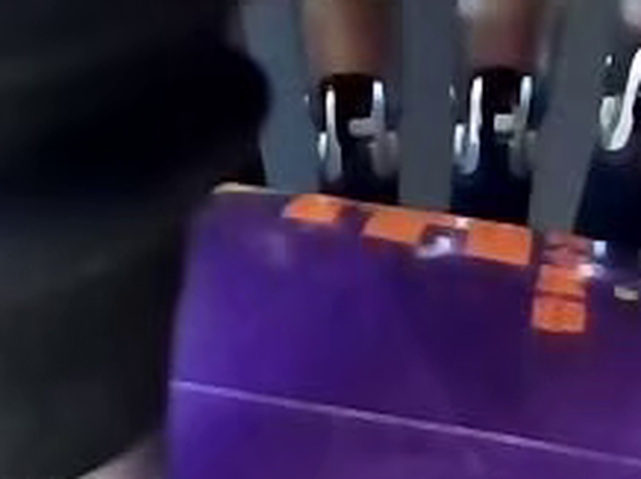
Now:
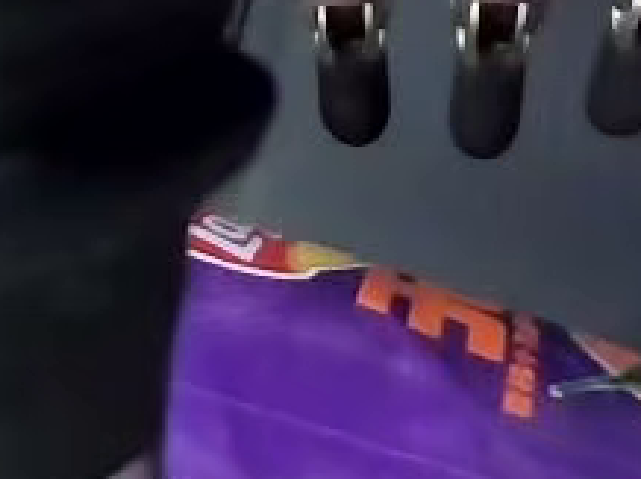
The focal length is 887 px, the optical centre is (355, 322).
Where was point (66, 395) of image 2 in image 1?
on the gripper
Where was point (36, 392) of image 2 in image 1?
on the gripper
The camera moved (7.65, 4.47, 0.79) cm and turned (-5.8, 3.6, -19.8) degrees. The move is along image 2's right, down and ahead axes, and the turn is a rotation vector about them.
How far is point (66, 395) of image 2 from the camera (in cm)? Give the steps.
In image 1: it moves with the camera, so can't triangulate
Depth ≈ 6.0 cm
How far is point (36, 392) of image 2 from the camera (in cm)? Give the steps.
In image 1: it moves with the camera, so can't triangulate
Depth ≈ 5.9 cm
